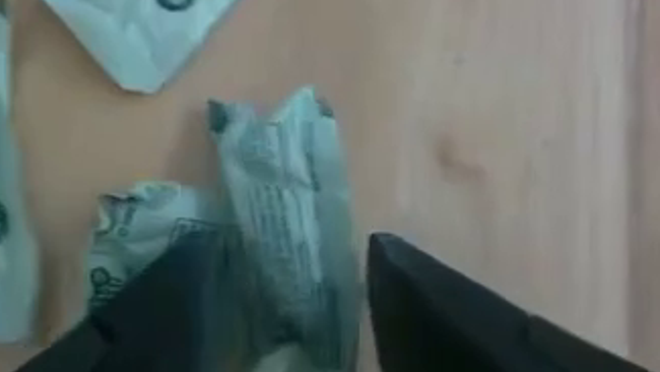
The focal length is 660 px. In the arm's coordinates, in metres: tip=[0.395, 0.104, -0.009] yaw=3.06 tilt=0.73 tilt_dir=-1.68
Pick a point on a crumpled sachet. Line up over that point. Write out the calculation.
Crumpled sachet: at (277, 230)
Where the gripper would land: (303, 271)
Error right in the picture ≈ -0.005 m
Error up in the picture ≈ 0.004 m
Picture right, in the arm's axes = (cos(yaw), sin(yaw)) = (cos(3.06), sin(3.06)) = (-0.997, 0.082)
Picture up, in the arm's axes = (-sin(yaw), cos(yaw)) = (-0.082, -0.997)
Move = error right × picture right + error up × picture up = -0.005 × (-0.997, 0.082) + 0.004 × (-0.082, -0.997) = (0.005, -0.004) m
New position = tip + move = (0.395, 0.104) + (0.005, -0.004) = (0.400, 0.100) m
Distance to move = √(0.005² + (-0.004)²) = 0.006 m
Already lined up (within 0.02 m)? 0.006 < 0.02, so yes
